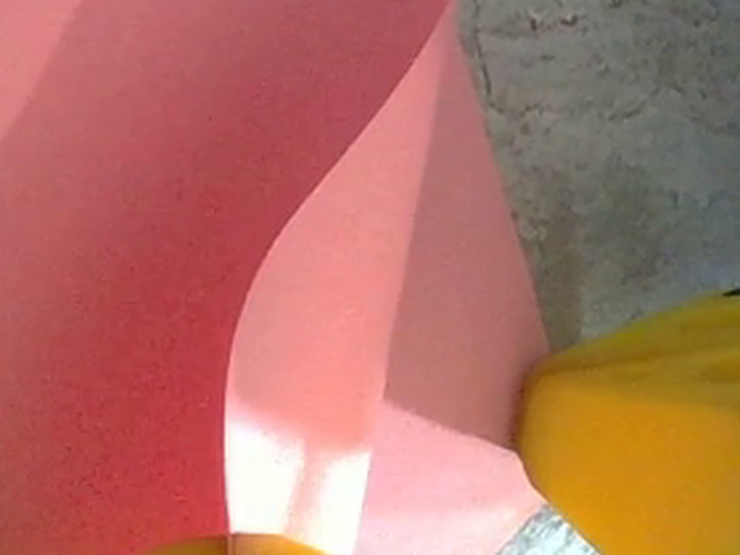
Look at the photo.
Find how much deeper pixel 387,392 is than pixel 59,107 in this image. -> 1.5 in.
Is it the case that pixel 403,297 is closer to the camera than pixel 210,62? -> No.
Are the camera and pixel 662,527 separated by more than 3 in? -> Yes.
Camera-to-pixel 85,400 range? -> 4.1 in.
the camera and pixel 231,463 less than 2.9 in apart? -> No.
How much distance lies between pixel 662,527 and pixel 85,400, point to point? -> 2.9 in.
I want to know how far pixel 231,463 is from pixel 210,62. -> 1.8 in.
